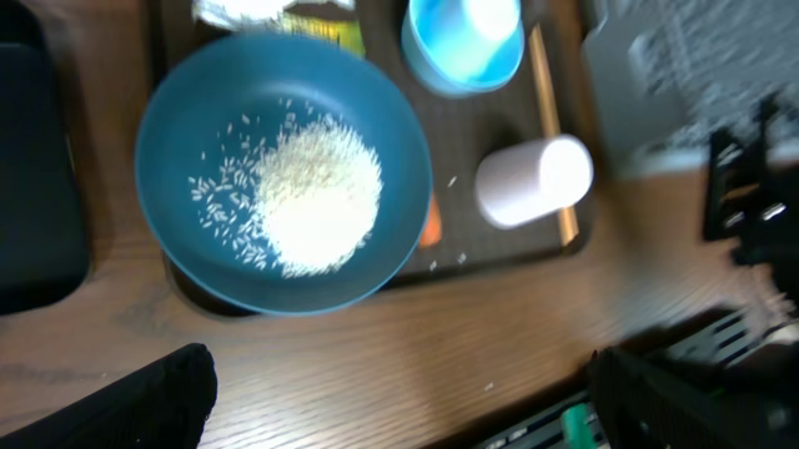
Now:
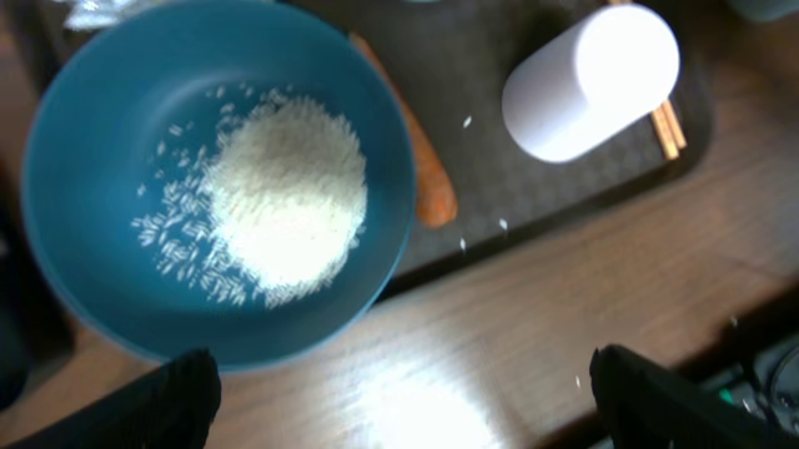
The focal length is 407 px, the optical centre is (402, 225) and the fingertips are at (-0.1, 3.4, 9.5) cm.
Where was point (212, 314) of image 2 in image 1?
[237, 270]
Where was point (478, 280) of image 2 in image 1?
[436, 294]
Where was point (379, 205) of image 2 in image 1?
[389, 220]
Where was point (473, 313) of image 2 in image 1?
[429, 319]
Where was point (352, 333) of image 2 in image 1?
[345, 311]
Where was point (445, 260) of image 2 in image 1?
[417, 273]
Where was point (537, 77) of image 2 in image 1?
[507, 165]
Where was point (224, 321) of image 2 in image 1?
[245, 278]
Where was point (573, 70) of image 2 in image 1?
[536, 167]
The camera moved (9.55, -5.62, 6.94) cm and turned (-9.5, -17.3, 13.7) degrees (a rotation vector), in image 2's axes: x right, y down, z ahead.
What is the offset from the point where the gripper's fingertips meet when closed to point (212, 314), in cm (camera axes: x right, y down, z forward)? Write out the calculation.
In image 1: (237, 270)
Lens distortion: small
Corrected for the turn = (237, 270) rotated by (9.5, 17.3, -13.7) degrees = (374, 223)
Parallax in x = 374 − 212 = 162 px
Pixels from centre = 374 − 402 = -28 px
Depth = (focal length × move right − pixels from centre × move ahead) / parallax = (407 × 9.55 − (-28) × 6.94) / 162 = (3886.85 − (-194.32)) / 162 = 4081.17 / 162 = 25.2 cm
Right of the camera = (x − centre x) × depth / focal length = (212 − 402) × 25.2 / 407 = -11.8 cm
Down from the camera = (y − centre y) × depth / focal length = (314 − 225) × 25.2 / 407 = 5.5 cm
Offset = (right, down, depth) − fingertips = (-11.8, 5.5, 25.2) − (-0.1, 3.4, 9.5) = (-11.7, 2.1, 15.7) cm
Between the fingers? no
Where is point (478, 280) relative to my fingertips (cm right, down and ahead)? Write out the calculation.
In image 1: (436, 294)
Lens distortion: small
Corrected for the turn = (436, 294) rotated by (9.5, 17.3, -13.7) degrees = (573, 203)
Parallax in x = 573 − 478 = 95 px
Pixels from centre = 573 − 402 = 171 px
Depth = (focal length × move right − pixels from centre × move ahead) / parallax = (407 × 9.55 − 171 × 6.94) / 95 = (3886.85 − 1186.74) / 95 = 2700.11 / 95 = 28.4 cm
Right of the camera = (x − centre x) × depth / focal length = (478 − 402) × 28.4 / 407 = 5.3 cm
Down from the camera = (y − centre y) × depth / focal length = (280 − 225) × 28.4 / 407 = 3.8 cm
Offset = (right, down, depth) − fingertips = (5.3, 3.8, 28.4) − (-0.1, 3.4, 9.5) = (5.4, 0.4, 18.9) cm
Between the fingers? no
